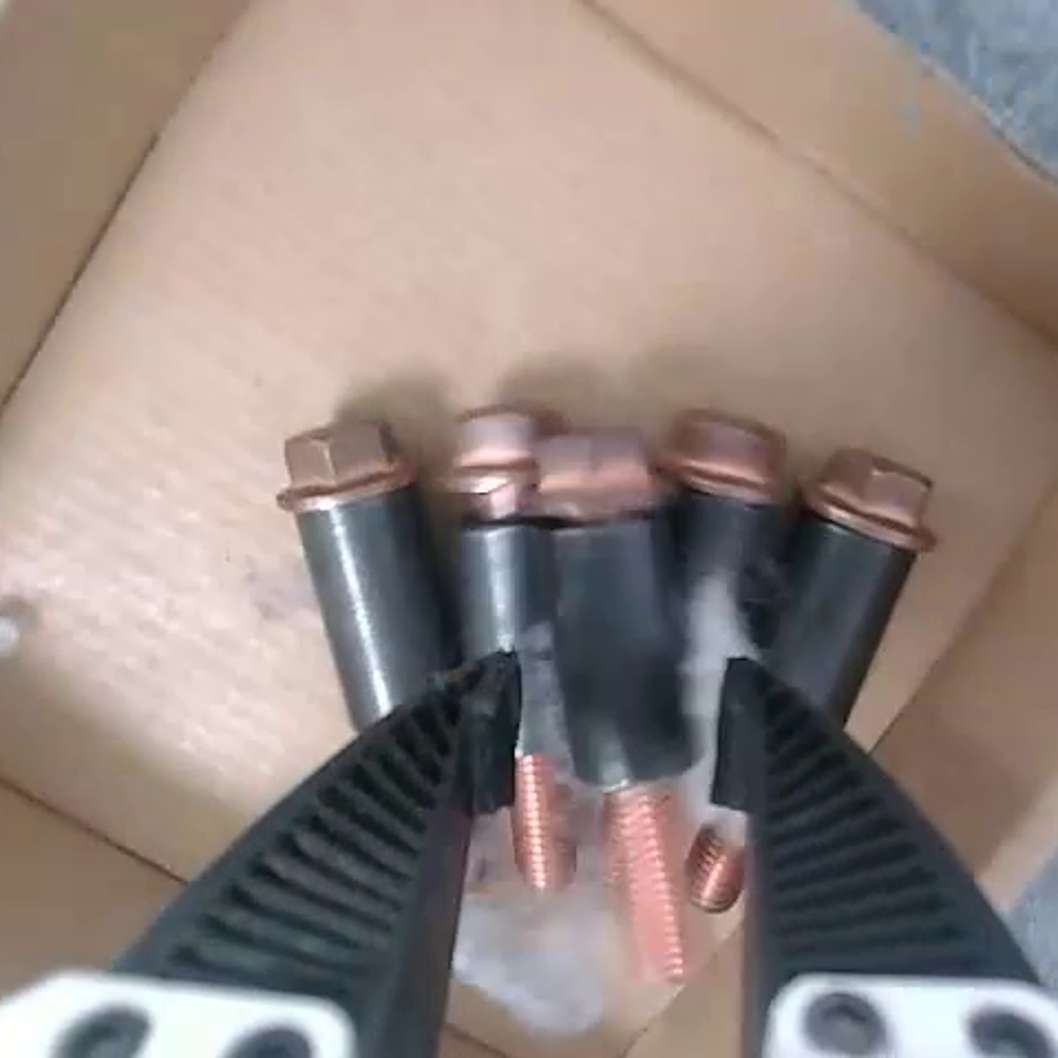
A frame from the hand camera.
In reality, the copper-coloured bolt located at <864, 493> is 1.7 centimeters wide.
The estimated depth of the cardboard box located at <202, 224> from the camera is 14.9 centimeters.
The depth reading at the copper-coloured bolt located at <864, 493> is 15.4 centimeters.
